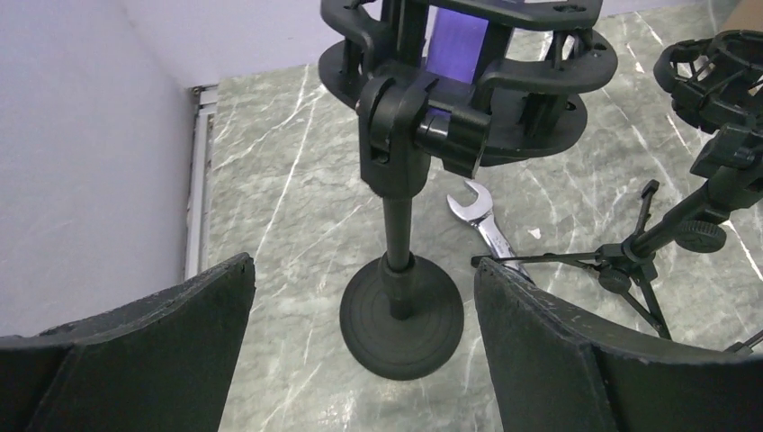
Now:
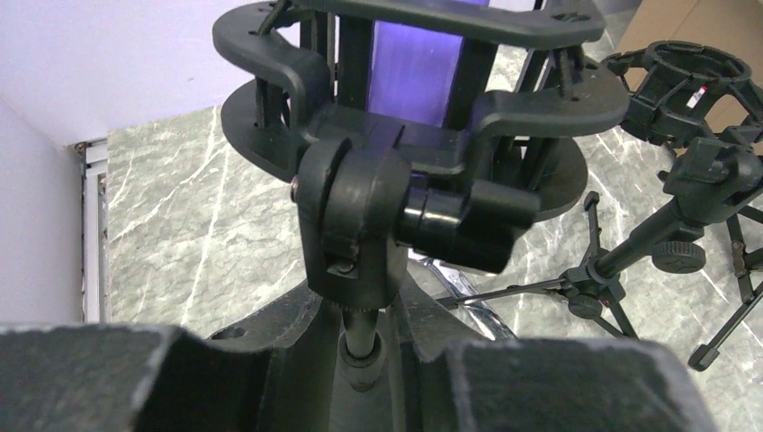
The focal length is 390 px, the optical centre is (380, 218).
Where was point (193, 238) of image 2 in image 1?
[278, 175]
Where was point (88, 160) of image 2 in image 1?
[201, 102]
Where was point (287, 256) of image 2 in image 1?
[352, 200]
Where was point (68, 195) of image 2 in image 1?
[184, 129]
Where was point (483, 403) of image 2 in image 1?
on the gripper
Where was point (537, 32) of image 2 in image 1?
[537, 19]
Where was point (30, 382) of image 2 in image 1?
on the gripper
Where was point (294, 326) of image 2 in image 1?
on the gripper
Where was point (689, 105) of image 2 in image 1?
[749, 95]
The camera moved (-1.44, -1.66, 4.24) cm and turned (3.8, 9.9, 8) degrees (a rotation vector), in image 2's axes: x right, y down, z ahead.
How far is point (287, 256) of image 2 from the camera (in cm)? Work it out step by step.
Match in image 1: (352, 200)
Lens distortion: small
Without the rotation = (352, 200) rotated by (-3.8, -9.9, -8) degrees = (282, 235)
Parallax in y = 235 - 256 = -21 px
Pixels from centre = 235 - 218 = 17 px
Depth = (focal length * move down - pixels from centre * move ahead) / parallax = (390 * (-1.66) - 17 * 4.24) / (-21) = (-647.4 - 72.08) / (-21) = -719.48 / (-21) = 34.3 cm
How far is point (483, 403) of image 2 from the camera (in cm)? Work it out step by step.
Match in image 1: it moves with the camera, so can't triangulate
Estimated depth ≈ 3.1 cm
